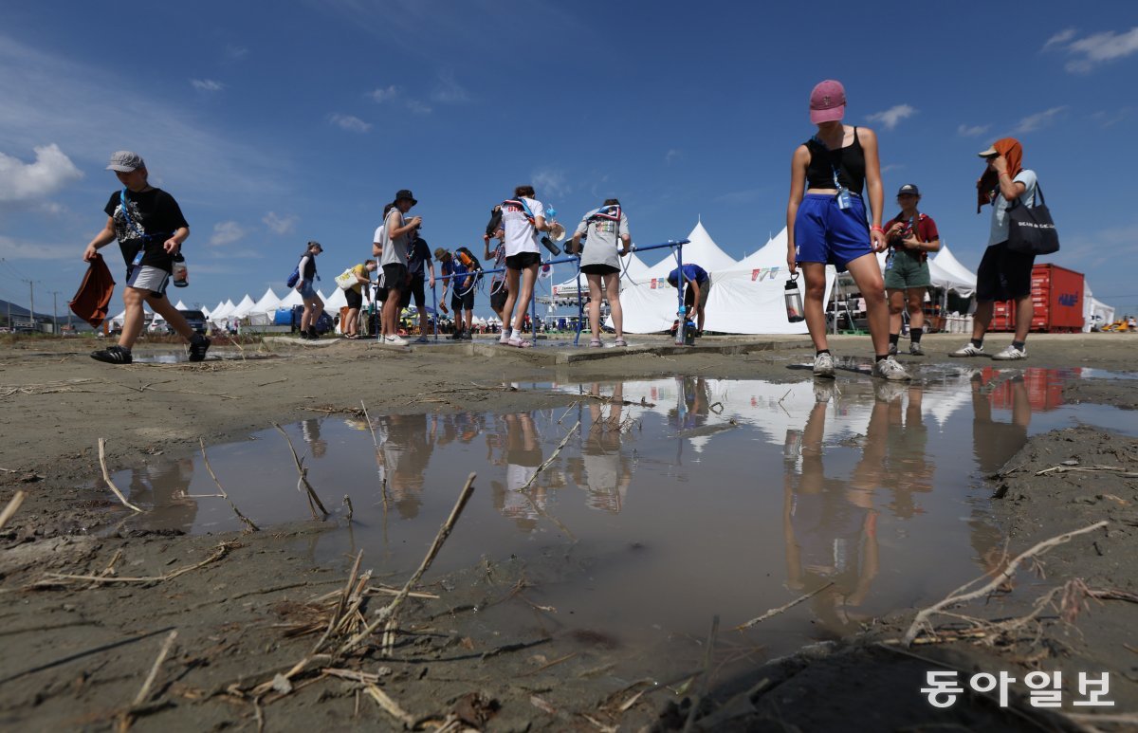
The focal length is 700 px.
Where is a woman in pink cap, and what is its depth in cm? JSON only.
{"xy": [838, 223], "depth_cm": 435.1}
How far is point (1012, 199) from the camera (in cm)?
532.2
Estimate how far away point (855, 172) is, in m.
4.36
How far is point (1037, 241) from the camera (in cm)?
524.7
